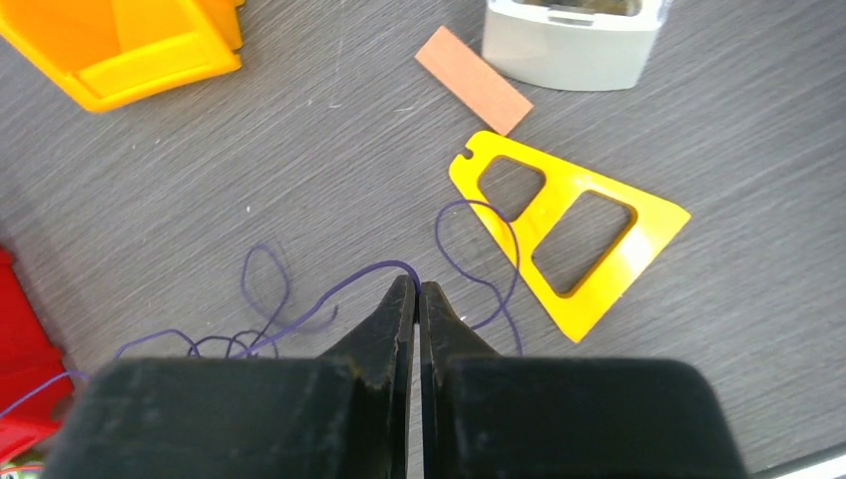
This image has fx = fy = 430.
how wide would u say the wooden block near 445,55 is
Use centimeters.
Probably around 2.5 centimeters.
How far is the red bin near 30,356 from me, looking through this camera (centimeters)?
I'd estimate 32.5 centimeters.
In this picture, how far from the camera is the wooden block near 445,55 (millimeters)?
About 260 millimeters.
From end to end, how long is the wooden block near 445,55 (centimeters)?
Around 7.5 centimeters, longest side.
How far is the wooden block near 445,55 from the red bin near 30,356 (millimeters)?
~377 millimeters
